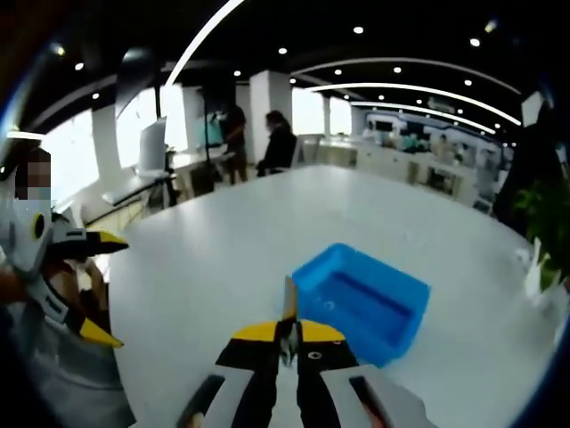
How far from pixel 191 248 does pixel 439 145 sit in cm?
526.3

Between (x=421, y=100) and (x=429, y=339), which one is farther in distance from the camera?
(x=421, y=100)

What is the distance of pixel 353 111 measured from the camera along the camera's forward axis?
4.76 metres

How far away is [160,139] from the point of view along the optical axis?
0.55 m

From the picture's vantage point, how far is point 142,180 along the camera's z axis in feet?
2.08

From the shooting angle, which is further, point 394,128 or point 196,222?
point 394,128

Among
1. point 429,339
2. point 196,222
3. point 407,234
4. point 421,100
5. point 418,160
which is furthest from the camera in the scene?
point 421,100

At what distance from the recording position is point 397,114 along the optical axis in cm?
375.3

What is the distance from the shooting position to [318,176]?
2.901 feet

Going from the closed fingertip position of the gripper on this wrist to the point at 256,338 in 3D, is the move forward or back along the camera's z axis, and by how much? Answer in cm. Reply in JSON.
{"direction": "back", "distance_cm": 4.6}

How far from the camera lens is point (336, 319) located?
0.20 meters

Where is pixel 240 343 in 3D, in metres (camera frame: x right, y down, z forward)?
(-0.022, 0.054, 0.073)

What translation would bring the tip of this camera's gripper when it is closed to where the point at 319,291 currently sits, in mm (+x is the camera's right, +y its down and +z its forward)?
(46, 40, 156)

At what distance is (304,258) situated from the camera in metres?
0.36

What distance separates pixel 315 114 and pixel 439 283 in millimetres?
5217

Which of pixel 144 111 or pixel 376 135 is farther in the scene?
pixel 376 135

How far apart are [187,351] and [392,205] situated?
673 mm

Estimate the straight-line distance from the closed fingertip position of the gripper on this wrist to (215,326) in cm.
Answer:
16.5

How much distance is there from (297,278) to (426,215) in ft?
1.75

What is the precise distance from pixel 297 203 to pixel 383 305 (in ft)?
1.37

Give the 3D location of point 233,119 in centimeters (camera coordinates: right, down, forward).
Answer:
(-68.3, -135.4, 205.4)

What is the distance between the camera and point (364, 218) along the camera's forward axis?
500 mm

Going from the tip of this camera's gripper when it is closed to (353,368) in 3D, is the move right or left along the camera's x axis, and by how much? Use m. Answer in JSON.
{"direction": "right", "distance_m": 0.020}

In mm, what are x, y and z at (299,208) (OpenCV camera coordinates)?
(36, -55, 562)

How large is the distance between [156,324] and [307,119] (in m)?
5.13

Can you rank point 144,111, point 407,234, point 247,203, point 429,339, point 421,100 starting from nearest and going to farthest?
point 429,339
point 407,234
point 247,203
point 144,111
point 421,100

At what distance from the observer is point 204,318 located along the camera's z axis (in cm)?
23.6
